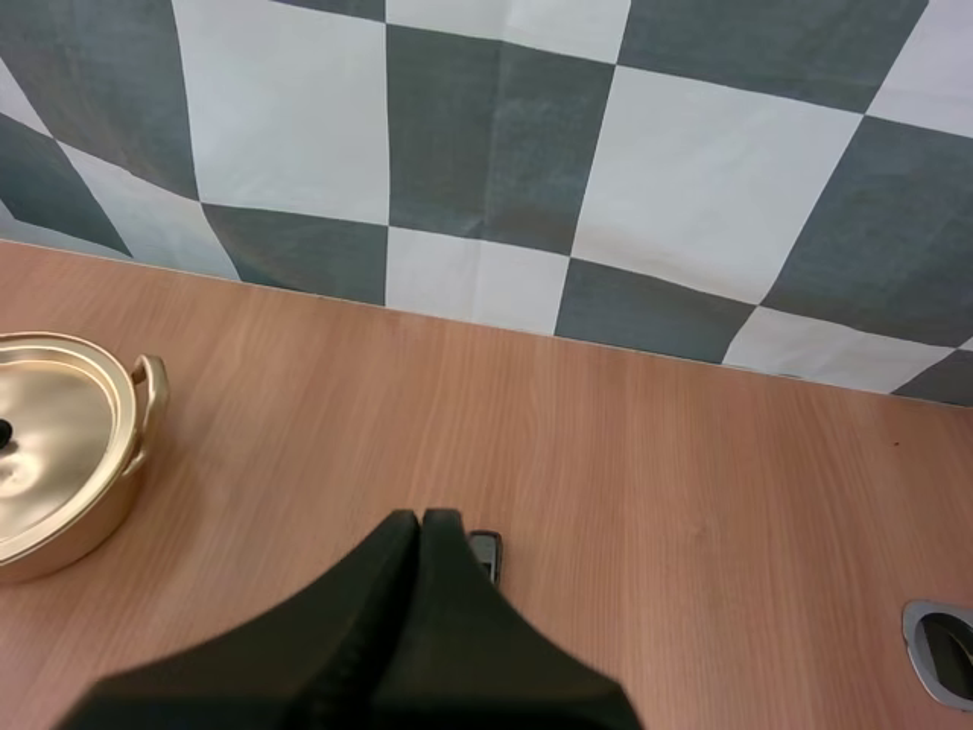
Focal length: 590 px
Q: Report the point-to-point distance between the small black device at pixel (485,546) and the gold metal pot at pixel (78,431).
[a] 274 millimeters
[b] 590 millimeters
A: a
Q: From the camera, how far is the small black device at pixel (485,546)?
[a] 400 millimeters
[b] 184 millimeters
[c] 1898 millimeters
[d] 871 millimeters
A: a
